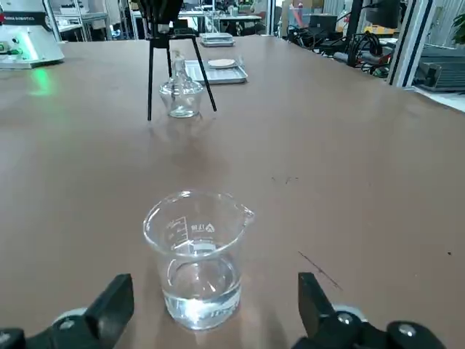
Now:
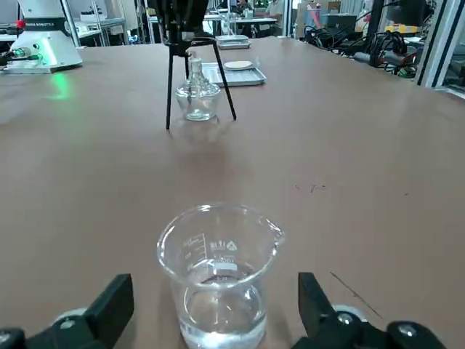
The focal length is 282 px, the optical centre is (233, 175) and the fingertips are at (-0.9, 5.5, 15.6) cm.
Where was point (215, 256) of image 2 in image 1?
[195, 237]
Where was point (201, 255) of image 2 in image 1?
[183, 236]
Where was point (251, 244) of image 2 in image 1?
[227, 226]
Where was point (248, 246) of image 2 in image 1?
[224, 227]
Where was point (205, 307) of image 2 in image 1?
[187, 279]
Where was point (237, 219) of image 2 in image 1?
[213, 205]
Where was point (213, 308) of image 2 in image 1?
[193, 280]
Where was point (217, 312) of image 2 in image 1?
[197, 285]
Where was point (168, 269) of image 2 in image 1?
[153, 242]
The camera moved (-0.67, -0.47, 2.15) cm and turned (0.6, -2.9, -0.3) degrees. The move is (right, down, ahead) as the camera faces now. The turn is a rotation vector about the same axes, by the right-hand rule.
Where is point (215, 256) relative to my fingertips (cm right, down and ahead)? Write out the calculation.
Match in image 1: (195, 237)
Lens distortion: small
Corrected for the turn = (195, 237) rotated by (-0.6, 2.9, 0.3) degrees = (209, 240)
Disparity in y = 240 - 256 = -16 px
Pixels from centre = 240 - 175 = 65 px
Depth = (focal length × move down - pixels from centre × move ahead) / disparity = (282 × (-0.47) - 65 × 2.15) / (-16) = (-132.54 - 139.75) / (-16) = -272.29 / (-16) = 17.0 cm
Right of the camera = (x - centre x) × depth / focal length = (215 - 233) × 17.0 / 282 = -1.1 cm
Down from the camera = (y - centre y) × depth / focal length = (256 - 175) × 17.0 / 282 = 4.9 cm
From the fingertips = (right, down, depth) - fingertips = (-1.1, 4.9, 17.0) - (-0.9, 5.5, 15.6) = (-0.2, -0.6, 1.4) cm
Between the fingers? no
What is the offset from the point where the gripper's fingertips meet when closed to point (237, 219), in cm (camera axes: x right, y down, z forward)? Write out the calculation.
Match in image 1: (213, 205)
Lens distortion: small
Corrected for the turn = (213, 205) rotated by (-0.6, 2.9, 0.3) degrees = (227, 208)
Disparity in y = 208 - 219 = -11 px
Pixels from centre = 208 - 175 = 33 px
Depth = (focal length × move down - pixels from centre × move ahead) / disparity = (282 × (-0.47) - 33 × 2.15) / (-11) = (-132.54 - 70.95) / (-11) = -203.49 / (-11) = 18.5 cm
Right of the camera = (x - centre x) × depth / focal length = (237 - 233) × 18.5 / 282 = 0.3 cm
Down from the camera = (y - centre y) × depth / focal length = (219 - 175) × 18.5 / 282 = 2.9 cm
From the fingertips = (right, down, depth) - fingertips = (0.3, 2.9, 18.5) - (-0.9, 5.5, 15.6) = (1.2, -2.6, 2.9) cm
Between the fingers? no
